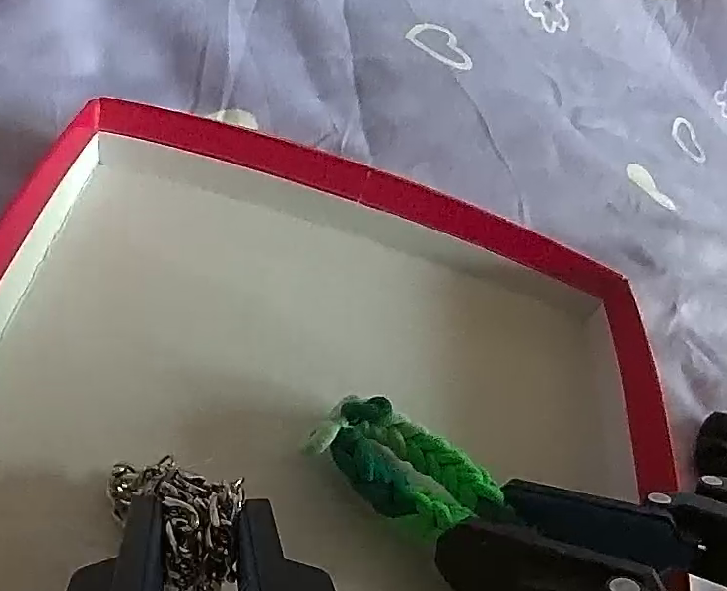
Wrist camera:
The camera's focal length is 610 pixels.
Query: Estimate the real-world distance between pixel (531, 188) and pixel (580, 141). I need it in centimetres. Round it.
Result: Roughly 7 cm.
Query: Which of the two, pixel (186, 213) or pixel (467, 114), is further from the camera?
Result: Pixel (467, 114).
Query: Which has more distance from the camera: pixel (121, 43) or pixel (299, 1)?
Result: Pixel (299, 1).
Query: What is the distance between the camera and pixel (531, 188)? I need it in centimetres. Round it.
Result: Roughly 27 cm.
